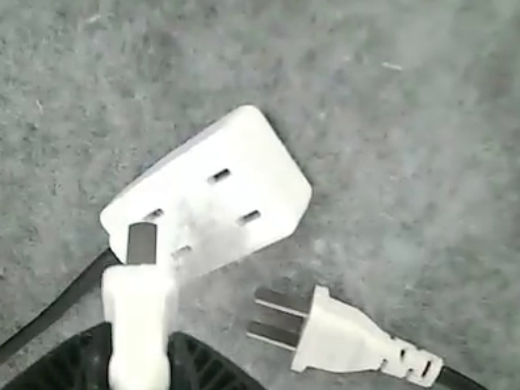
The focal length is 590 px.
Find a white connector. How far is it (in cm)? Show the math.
Pixel: (331, 338)
Edge pixels: (342, 372), (350, 304)
Size in pixels = sqrt((350 - 342)^2 + (372 - 304)^2) = 68 px
Actual size ≈ 2.0 cm
Distance = focal length * actual size / size in pixels = 590 * 2.0 / 68 = 17.4 cm
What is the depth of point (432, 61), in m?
0.136
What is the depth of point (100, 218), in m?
0.174
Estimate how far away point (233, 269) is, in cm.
17.7
